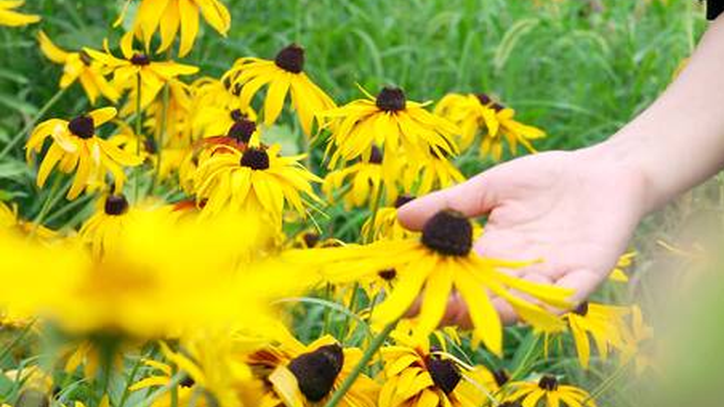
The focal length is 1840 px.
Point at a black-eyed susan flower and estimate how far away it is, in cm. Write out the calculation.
Location: (441, 278)
Edge pixels: (293, 252), (566, 306)
Span in pixels = sqrt((566 - 293)^2 + (306 - 252)^2) = 278 px
Physical span ≈ 10.9 cm
Depth = focal length * physical span / span in pixels = 1840 * 10.9 / 278 = 72.1 cm
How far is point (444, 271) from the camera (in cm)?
72.2
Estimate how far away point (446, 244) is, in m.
0.728
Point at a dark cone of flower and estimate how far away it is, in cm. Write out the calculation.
Location: (317, 370)
Edge pixels: (301, 391), (338, 345)
Span in pixels = sqrt((338 - 301)^2 + (391 - 345)^2) = 59 px
Physical span ≈ 2.5 cm
Depth = focal length * physical span / span in pixels = 1840 * 2.5 / 59 = 78.0 cm
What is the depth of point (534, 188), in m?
0.850
